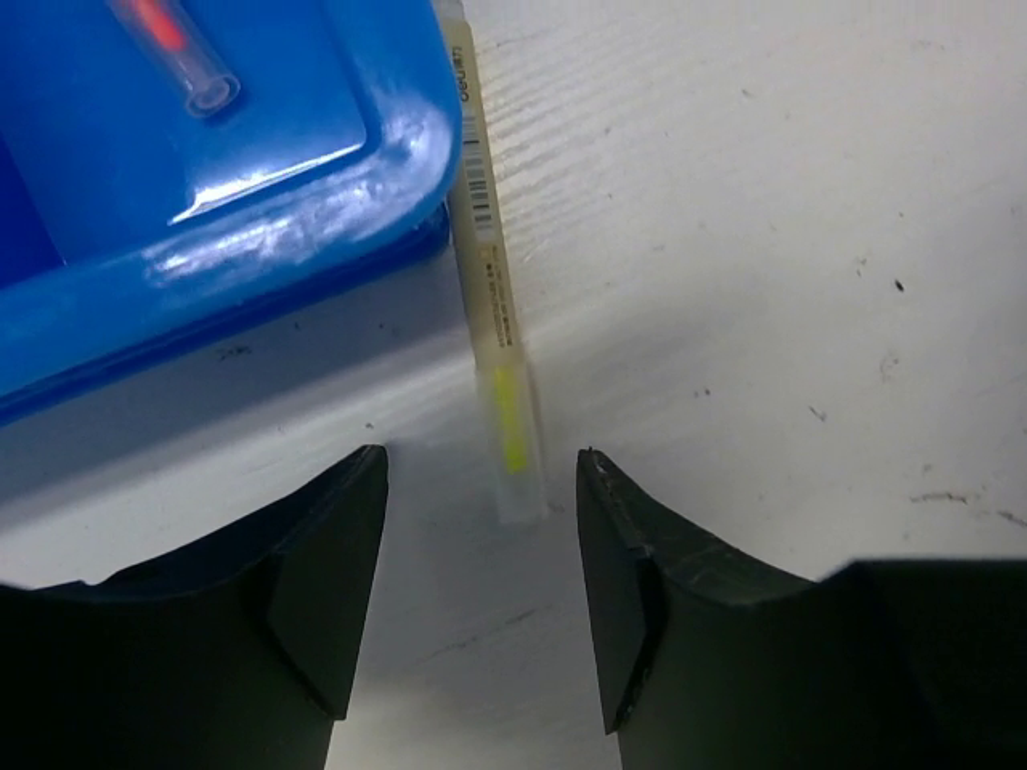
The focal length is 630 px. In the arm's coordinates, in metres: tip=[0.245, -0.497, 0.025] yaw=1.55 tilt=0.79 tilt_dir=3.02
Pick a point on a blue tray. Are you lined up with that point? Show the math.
Blue tray: pixel (113, 281)
Going straight down, the gripper lands at: (477, 455)
Gap right in the picture ≈ -0.042 m
Gap up in the picture ≈ 0.036 m
Picture right, in the arm's axes = (cos(yaw), sin(yaw)) = (cos(1.55), sin(1.55)) = (0.021, 1.000)
Picture up, in the arm's axes = (-sin(yaw), cos(yaw)) = (-1.000, 0.021)
Move = gap right · picture right + gap up · picture up = -0.042 · (0.021, 1.000) + 0.036 · (-1.000, 0.021) = (-0.037, -0.041) m
Target = tip + move = (0.245, -0.497) + (-0.037, -0.041) = (0.208, -0.538) m
Length of the move = √((-0.037)² + (-0.041)²) = 0.055 m
Lined up (within 0.02 m)? 0.055 ≥ 0.02, so no
